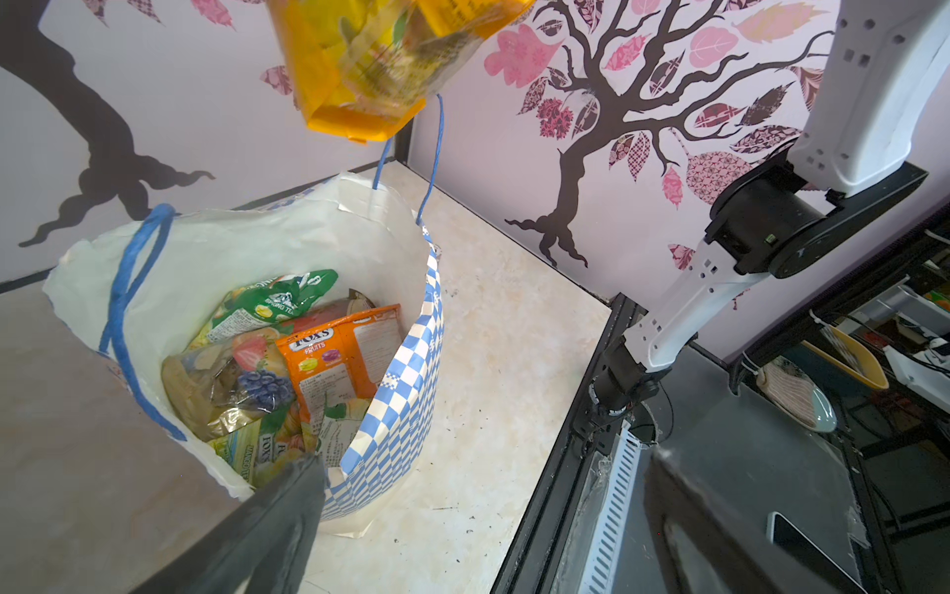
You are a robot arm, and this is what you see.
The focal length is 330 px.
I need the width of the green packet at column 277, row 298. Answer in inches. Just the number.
1.8
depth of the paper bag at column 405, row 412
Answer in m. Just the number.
0.247
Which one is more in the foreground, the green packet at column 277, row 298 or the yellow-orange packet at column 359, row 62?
yellow-orange packet
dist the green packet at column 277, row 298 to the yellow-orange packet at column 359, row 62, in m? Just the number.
0.306
